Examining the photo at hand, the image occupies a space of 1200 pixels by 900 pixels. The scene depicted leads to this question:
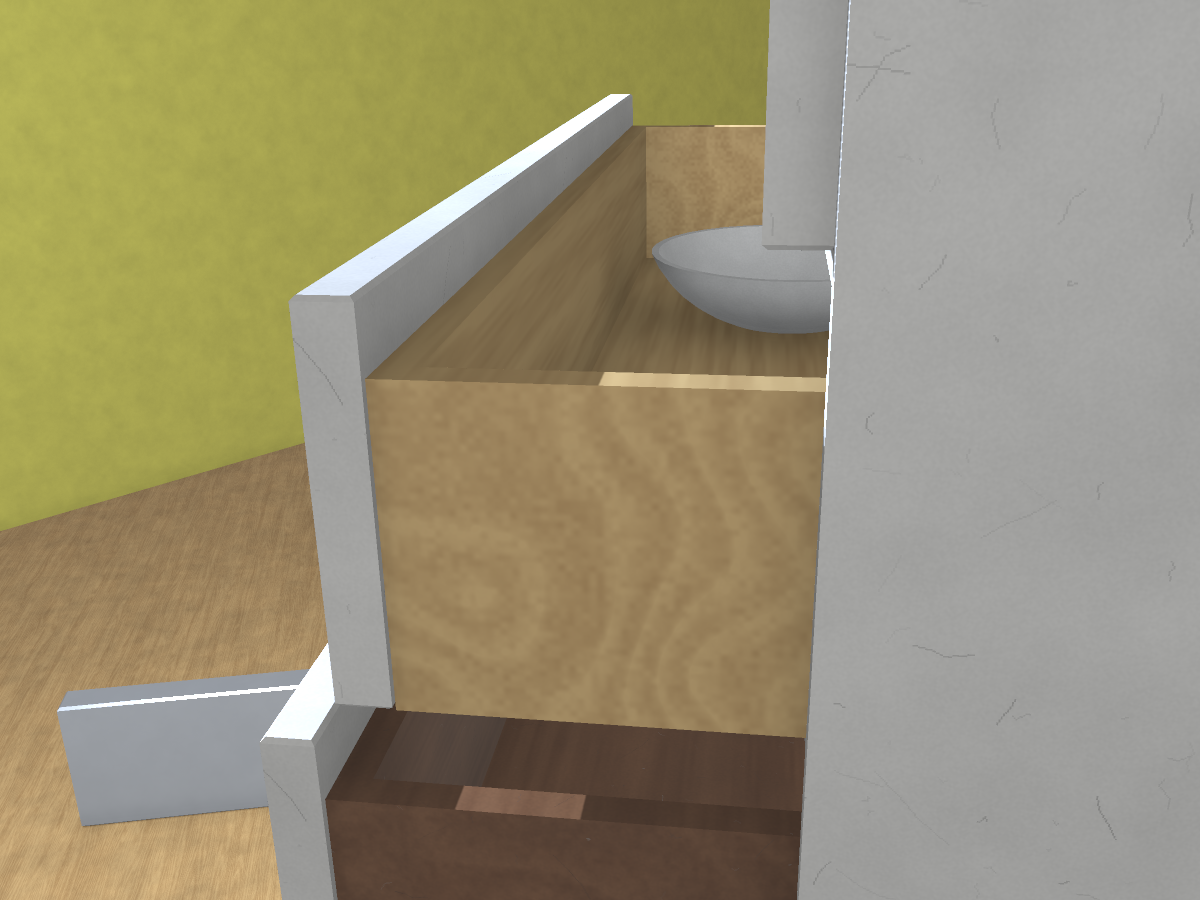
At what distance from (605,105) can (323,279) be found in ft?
1.161

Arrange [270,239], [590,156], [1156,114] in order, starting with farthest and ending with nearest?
[270,239] > [590,156] > [1156,114]

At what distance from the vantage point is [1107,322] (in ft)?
0.589

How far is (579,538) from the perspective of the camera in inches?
8.58

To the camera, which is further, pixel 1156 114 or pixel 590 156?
pixel 590 156

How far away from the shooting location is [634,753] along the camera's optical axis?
14.72 inches

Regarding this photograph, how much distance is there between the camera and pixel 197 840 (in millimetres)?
1779

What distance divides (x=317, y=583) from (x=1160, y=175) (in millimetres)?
2505

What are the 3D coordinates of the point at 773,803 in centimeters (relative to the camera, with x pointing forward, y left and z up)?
(35.0, -5.2, -10.6)

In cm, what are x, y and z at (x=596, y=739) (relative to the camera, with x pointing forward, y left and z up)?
(38.1, 0.1, -9.4)

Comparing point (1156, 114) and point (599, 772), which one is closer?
point (1156, 114)

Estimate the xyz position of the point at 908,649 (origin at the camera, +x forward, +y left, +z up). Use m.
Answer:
(0.205, -0.054, -0.035)

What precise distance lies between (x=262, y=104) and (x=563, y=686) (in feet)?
10.047

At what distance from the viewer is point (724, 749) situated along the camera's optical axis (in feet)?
1.231

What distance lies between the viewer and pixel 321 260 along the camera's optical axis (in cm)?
324.9

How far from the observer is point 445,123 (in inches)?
134.45

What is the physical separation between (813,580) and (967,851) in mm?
59

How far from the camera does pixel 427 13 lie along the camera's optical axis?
3281mm

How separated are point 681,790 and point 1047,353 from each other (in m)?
0.215

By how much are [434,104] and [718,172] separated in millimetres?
2948

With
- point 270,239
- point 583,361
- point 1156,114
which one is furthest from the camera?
point 270,239

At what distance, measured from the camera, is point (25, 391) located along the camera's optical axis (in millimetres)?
2790
